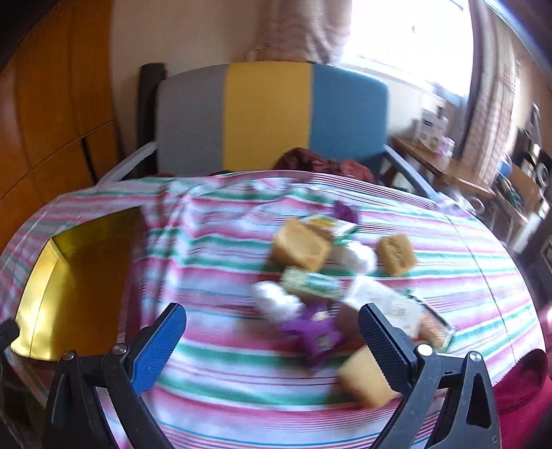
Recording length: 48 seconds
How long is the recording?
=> The recording is 48 seconds long.
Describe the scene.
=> A bed with a striped sheet holds an open, empty bin with a yellow inside and a scattered pile of crumpled papers, wrappers and small packages. Behind it are a headboard, a wooden cabinet and a bright window with curtains. Black gripper fingers reach in from the bottom of the view.
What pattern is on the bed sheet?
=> It has stripes in pink, green, white and purple tones.
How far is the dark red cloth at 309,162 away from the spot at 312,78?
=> They're about 47.3 cm apart.
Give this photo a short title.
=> Scattered wrappers beside an empty bin
